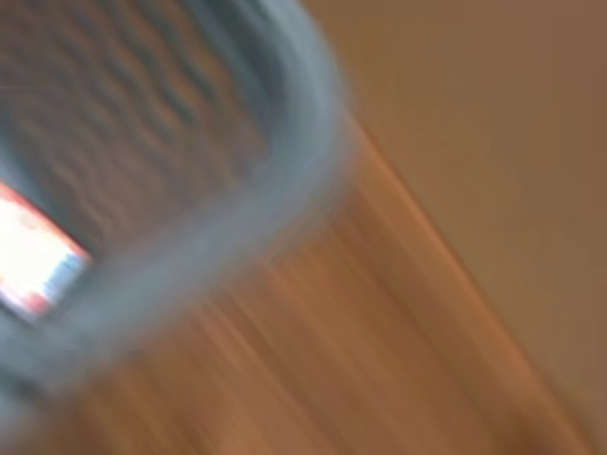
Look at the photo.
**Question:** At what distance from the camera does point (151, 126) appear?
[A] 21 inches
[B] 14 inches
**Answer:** [B]

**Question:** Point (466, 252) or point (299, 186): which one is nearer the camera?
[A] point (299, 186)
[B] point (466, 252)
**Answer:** [A]

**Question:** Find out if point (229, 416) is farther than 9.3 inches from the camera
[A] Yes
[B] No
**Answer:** [A]

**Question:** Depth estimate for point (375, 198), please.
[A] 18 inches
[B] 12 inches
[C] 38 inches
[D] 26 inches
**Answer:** [D]

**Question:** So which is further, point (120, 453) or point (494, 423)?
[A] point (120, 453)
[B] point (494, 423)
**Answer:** [B]

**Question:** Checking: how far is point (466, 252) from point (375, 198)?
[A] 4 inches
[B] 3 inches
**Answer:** [A]

